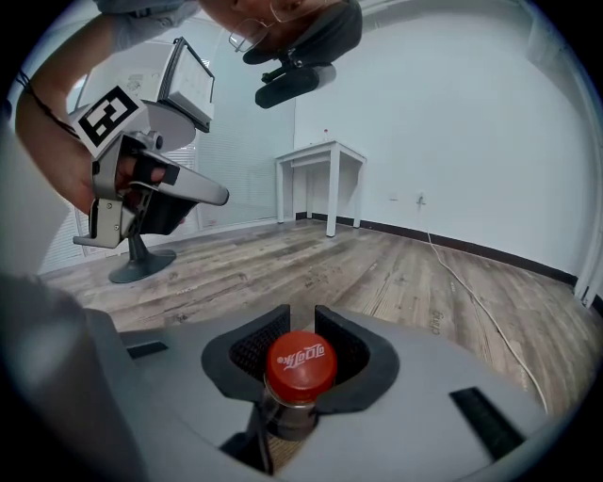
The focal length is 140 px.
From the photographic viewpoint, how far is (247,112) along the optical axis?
109.1 cm

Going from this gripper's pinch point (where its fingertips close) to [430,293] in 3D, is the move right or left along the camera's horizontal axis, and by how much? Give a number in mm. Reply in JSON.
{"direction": "right", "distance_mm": 509}

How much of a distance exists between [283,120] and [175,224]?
6.012ft

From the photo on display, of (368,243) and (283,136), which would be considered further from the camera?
(283,136)

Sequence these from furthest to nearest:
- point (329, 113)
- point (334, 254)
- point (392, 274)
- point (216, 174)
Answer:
point (329, 113) > point (216, 174) > point (334, 254) > point (392, 274)

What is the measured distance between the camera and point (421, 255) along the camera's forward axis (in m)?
0.774

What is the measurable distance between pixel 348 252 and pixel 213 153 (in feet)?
4.458

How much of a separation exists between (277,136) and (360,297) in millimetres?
1728

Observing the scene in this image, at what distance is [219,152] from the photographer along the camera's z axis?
1.051 meters

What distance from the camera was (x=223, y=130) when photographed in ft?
3.316

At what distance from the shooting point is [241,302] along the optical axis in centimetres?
40.5

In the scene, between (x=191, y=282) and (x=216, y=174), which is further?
(x=216, y=174)

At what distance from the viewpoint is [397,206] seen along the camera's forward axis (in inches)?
46.43

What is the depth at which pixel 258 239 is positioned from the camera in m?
1.030

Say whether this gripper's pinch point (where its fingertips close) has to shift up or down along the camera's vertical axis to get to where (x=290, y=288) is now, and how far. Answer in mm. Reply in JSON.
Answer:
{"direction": "down", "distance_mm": 139}

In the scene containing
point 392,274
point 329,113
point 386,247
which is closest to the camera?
point 392,274

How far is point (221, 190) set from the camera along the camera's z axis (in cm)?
14.7

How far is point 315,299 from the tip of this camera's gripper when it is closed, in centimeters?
37.1

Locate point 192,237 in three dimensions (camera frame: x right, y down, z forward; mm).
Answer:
(-940, 17, 1015)

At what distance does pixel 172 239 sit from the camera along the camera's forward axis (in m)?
0.918

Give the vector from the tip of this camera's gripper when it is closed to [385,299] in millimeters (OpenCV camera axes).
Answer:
(290, 170, 321)

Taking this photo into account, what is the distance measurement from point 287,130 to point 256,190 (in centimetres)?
85.2

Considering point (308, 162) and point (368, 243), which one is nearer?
point (368, 243)

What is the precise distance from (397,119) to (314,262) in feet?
4.861

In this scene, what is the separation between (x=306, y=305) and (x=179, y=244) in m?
1.062

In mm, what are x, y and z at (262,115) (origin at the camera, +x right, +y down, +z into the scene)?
(-445, -1283, 1207)

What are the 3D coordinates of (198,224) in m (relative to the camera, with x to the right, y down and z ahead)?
(-0.930, -0.098, 1.074)
